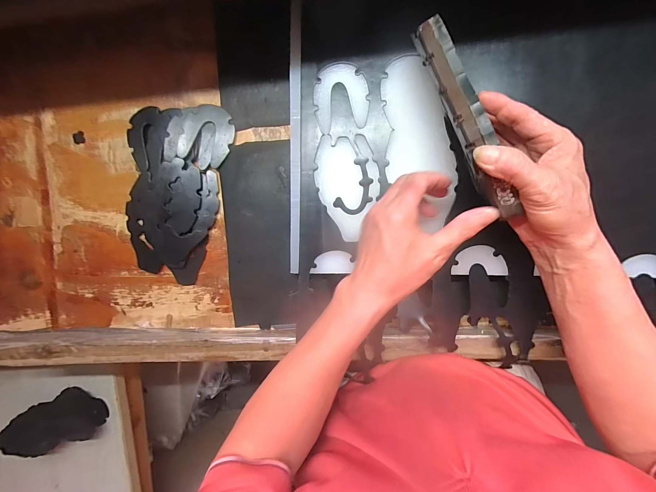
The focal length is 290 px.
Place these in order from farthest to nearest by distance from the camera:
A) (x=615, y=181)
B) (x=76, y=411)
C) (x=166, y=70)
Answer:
1. (x=76, y=411)
2. (x=166, y=70)
3. (x=615, y=181)

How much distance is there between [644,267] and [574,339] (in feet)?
0.450

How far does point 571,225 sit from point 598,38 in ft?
0.746

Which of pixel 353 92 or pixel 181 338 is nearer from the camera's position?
pixel 353 92

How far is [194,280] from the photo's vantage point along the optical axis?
39.3 centimetres

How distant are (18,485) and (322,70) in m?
1.079

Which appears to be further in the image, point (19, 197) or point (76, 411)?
point (76, 411)

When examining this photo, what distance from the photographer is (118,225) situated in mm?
396

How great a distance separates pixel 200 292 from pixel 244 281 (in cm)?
6.6

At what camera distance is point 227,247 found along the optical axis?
0.386 metres

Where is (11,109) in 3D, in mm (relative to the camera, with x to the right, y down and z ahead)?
(-426, -183, 393)

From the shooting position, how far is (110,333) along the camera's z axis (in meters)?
0.405

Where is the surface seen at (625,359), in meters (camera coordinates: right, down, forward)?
(0.255, 0.097, 0.249)

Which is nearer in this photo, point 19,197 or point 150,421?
point 19,197

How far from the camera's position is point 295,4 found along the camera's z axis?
1.109 ft

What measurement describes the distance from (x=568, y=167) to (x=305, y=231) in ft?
0.844

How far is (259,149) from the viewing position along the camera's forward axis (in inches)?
14.67

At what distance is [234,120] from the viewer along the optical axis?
14.66 inches

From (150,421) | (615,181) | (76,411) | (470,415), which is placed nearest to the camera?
(470,415)

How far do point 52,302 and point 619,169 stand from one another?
74.2 centimetres

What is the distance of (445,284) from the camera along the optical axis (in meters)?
0.340

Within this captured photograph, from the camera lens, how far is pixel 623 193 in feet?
1.072

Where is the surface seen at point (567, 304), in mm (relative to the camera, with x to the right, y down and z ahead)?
(226, 55, 275)
